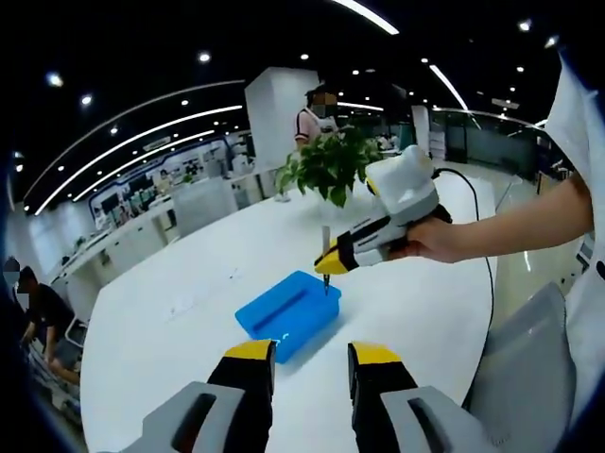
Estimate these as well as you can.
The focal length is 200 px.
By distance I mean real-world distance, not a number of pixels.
Between the spot at <221, 134> and the spot at <157, 261>, the distance is 4082mm.
The spot at <187, 193> sits 1185mm from the camera.
Taking depth into account, the spot at <175, 340> and the spot at <187, 193> are 1180mm apart.
The spot at <284, 394> and the spot at <157, 261> differ in depth, and the closer of them is the spot at <284, 394>.
From where the picture was taken, the spot at <175, 340> is about 332mm away.
